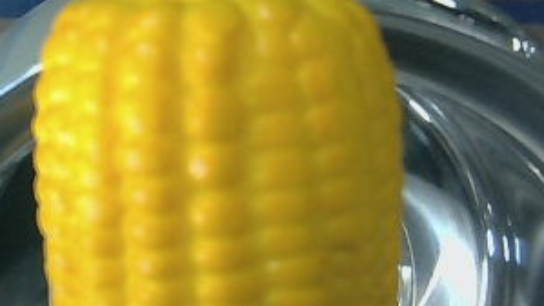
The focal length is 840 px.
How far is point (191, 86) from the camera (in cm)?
9.8
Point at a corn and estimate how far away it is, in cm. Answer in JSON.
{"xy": [217, 122], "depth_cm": 9.8}
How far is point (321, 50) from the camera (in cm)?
10.2
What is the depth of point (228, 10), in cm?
10.2
